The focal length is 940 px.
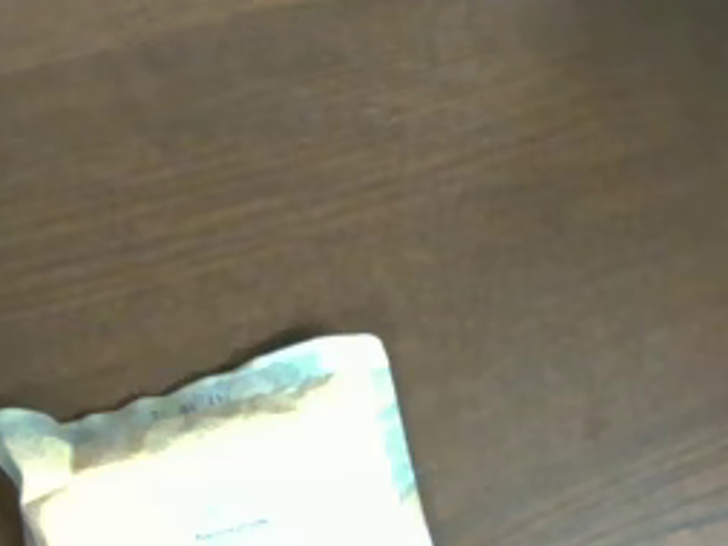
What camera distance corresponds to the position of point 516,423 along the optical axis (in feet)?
1.249

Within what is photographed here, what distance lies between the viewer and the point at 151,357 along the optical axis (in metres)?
0.356

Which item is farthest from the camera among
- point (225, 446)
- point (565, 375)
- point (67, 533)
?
point (565, 375)

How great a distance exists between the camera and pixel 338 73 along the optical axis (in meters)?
0.408

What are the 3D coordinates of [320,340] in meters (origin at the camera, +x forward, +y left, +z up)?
(0.362, 0.017, -0.026)

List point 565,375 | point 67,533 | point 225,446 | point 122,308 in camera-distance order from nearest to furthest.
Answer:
1. point 67,533
2. point 225,446
3. point 122,308
4. point 565,375

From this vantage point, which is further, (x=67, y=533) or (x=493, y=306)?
(x=493, y=306)

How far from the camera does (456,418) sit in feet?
1.234

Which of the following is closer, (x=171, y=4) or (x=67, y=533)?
(x=67, y=533)

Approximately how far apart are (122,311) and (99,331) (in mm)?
12

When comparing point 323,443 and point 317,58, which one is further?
point 317,58

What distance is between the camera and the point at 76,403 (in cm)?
34.5

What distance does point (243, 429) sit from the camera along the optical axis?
13.20 inches

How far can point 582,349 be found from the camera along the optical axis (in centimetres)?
39.6

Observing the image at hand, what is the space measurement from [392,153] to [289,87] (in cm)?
5.3

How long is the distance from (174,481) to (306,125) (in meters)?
0.161

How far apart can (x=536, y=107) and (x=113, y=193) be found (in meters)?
0.190

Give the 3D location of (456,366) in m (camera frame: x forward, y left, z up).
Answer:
(0.382, -0.037, -0.038)

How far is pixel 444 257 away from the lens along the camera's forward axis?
394 millimetres

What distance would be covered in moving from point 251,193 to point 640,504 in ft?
0.661

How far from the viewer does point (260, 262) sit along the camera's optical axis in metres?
0.376

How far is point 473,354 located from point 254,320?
9.0cm

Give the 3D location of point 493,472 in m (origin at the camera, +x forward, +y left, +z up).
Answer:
(0.373, -0.051, -0.079)
